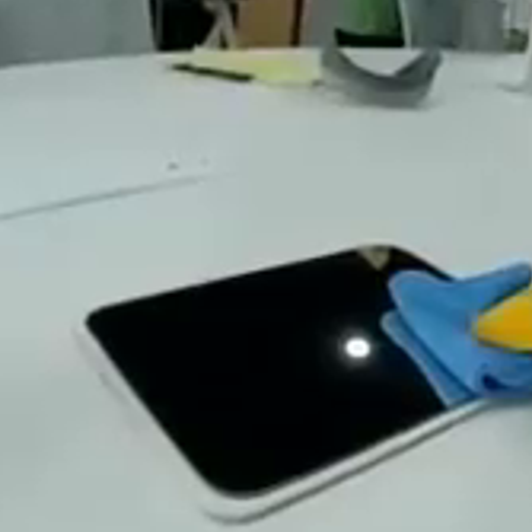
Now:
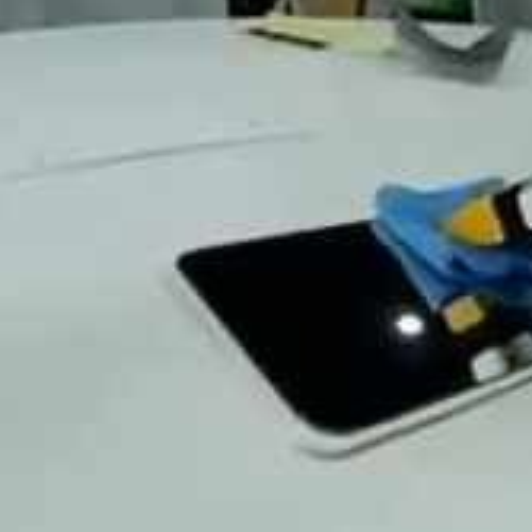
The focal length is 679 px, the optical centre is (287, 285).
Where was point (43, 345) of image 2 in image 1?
out of view
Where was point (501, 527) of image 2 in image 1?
out of view
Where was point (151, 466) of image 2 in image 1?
out of view
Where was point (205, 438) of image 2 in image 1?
[120, 502]
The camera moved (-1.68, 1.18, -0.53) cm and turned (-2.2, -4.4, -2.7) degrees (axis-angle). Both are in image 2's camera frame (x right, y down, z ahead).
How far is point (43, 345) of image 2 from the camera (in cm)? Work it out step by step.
Match in image 1: out of view, so can't triangulate
Depth: about 30.5 cm
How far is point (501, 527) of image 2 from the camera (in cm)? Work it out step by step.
Match in image 1: out of view, so can't triangulate
Depth: about 23.6 cm
